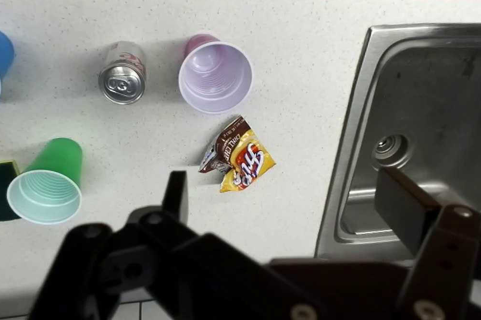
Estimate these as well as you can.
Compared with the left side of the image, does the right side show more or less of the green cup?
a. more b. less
b

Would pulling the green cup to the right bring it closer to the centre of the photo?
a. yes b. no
a

